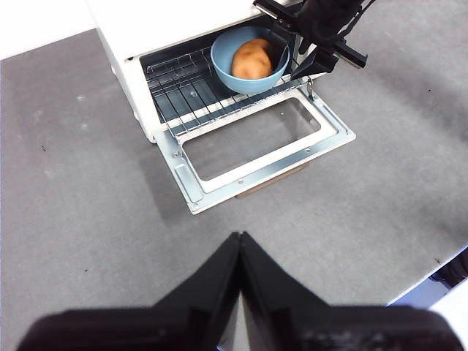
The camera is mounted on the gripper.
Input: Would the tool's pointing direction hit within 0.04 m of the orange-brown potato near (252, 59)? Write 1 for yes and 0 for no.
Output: 0
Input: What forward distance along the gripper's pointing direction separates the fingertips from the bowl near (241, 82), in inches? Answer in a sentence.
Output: Along the gripper's pointing direction, the bowl near (241, 82) lies ahead of the fingertips by 16 in.
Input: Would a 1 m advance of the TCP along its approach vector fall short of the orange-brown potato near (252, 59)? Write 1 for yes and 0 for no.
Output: 0
